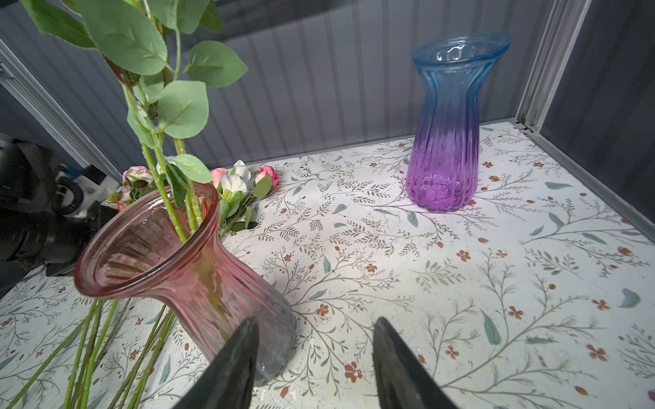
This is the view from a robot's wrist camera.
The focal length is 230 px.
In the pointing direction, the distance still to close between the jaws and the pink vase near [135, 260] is 3.2 in.
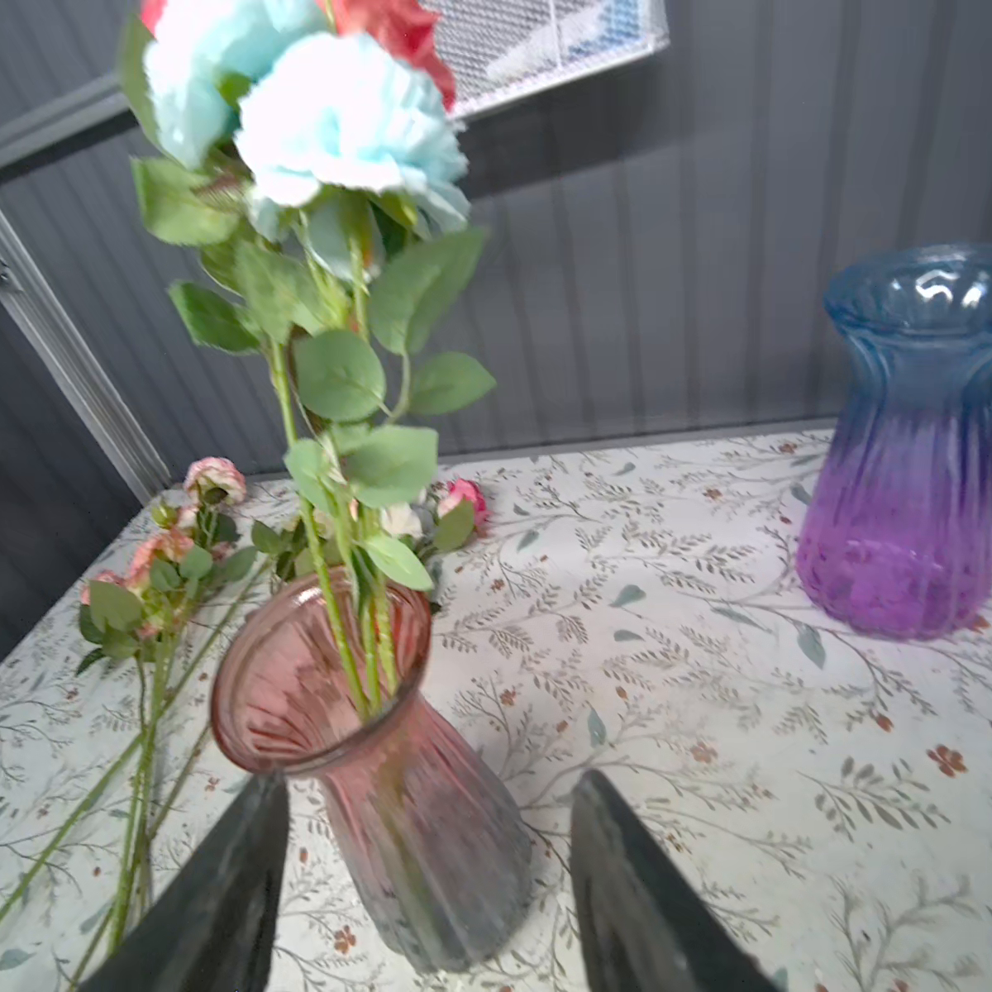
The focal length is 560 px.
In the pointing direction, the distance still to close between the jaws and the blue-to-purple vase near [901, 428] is 9.0 in.
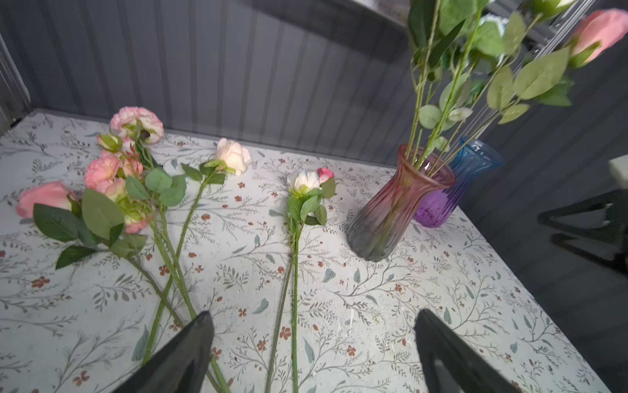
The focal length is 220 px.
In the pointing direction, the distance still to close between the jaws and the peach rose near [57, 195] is 8.5 in.
